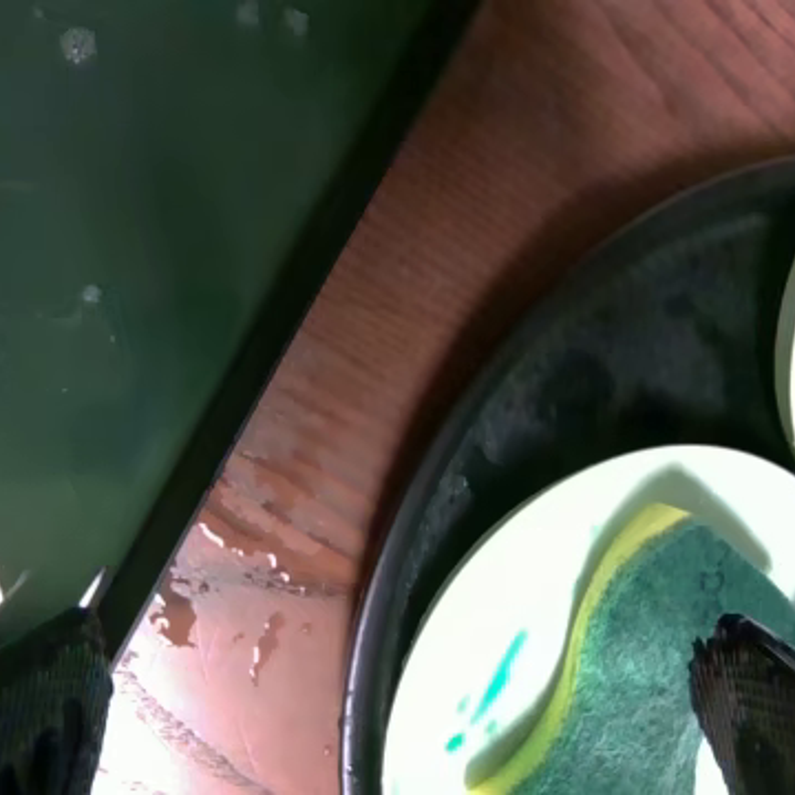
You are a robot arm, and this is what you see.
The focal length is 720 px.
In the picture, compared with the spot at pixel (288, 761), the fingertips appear higher.
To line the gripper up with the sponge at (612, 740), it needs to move 6.3 centimeters to the right.
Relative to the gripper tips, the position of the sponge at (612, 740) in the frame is lower.
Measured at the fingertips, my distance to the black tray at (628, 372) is 16.2 centimeters.
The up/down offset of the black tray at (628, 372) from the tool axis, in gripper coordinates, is 2.3 centimeters down.
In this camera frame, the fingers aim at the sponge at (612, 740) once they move down.
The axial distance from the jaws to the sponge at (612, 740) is 7.5 centimeters.
